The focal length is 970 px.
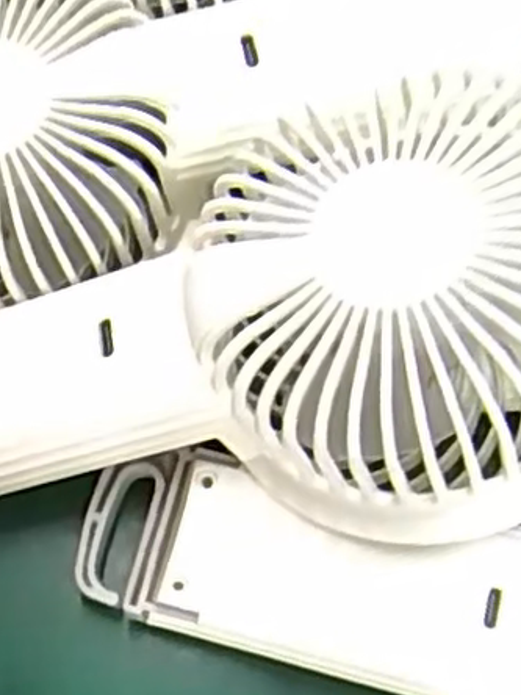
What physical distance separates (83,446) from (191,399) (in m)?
0.024

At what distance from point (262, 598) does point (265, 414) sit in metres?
0.045

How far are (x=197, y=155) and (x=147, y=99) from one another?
1.6cm

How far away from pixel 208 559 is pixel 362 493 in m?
0.038

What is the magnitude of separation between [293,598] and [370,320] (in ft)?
0.209

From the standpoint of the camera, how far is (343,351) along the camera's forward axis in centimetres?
17.1

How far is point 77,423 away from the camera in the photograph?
187 mm

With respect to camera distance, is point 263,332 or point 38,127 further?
point 38,127

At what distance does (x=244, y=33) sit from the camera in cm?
22.1

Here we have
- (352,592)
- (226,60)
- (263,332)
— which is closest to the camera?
(263,332)

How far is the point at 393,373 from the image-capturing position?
0.169 metres

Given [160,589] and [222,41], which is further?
[222,41]

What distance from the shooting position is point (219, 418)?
185 mm

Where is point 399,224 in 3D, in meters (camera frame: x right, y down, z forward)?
(0.024, -0.021, 0.171)

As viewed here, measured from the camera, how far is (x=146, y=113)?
21.0 cm

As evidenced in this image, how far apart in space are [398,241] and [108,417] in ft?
0.208

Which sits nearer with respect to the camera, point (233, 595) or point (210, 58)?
point (233, 595)

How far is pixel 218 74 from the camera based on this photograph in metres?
0.216

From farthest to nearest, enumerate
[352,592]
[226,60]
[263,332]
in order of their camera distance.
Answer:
[226,60], [352,592], [263,332]

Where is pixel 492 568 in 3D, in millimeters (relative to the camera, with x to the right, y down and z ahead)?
(46, 44, 195)

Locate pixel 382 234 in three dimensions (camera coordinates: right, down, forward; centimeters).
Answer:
(2.1, -1.9, 17.2)

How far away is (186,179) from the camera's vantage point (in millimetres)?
220

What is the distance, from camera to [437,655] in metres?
0.191
